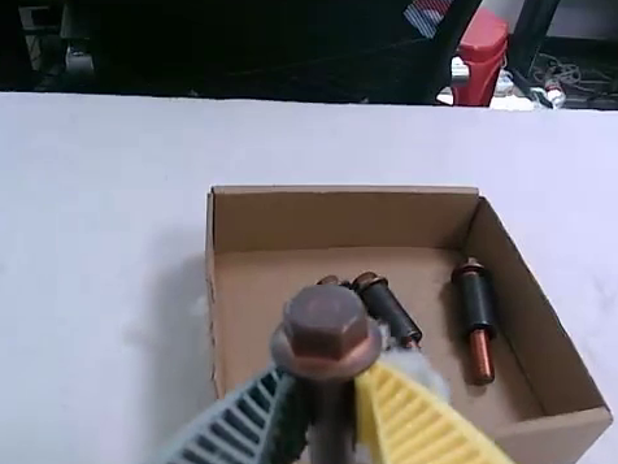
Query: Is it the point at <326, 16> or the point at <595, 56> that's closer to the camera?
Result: Comparing how far the point at <326, 16> and the point at <595, 56> are from the camera, the nearer is the point at <326, 16>.
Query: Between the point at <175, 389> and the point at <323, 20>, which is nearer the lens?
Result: Weighing the point at <323, 20> against the point at <175, 389> for camera distance, the nearer is the point at <175, 389>.
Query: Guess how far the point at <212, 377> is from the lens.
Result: The range from the camera to the point at <212, 377> is 26.5cm.
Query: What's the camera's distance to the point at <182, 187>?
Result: Seen from the camera, the point at <182, 187> lies at a depth of 38.1cm.
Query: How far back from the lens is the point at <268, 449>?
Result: The camera is separated from the point at <268, 449> by 9.8cm.
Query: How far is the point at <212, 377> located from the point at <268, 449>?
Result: Going straight from the point at <212, 377> to the point at <268, 449> covers 17.3cm.
